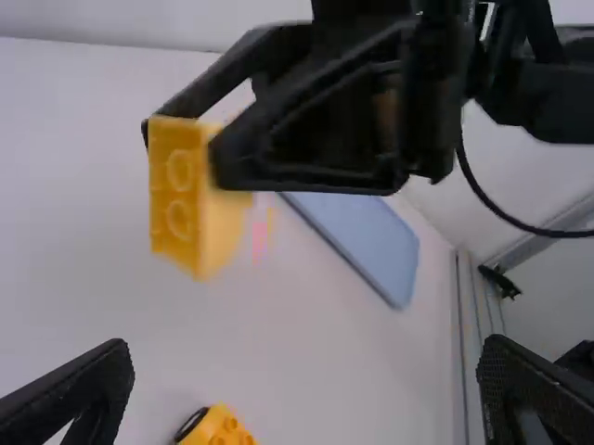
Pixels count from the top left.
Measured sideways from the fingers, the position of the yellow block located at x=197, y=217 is 0.03 m left.
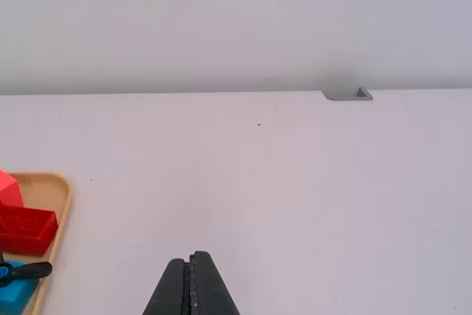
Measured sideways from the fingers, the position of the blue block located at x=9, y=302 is 0.12 m left.
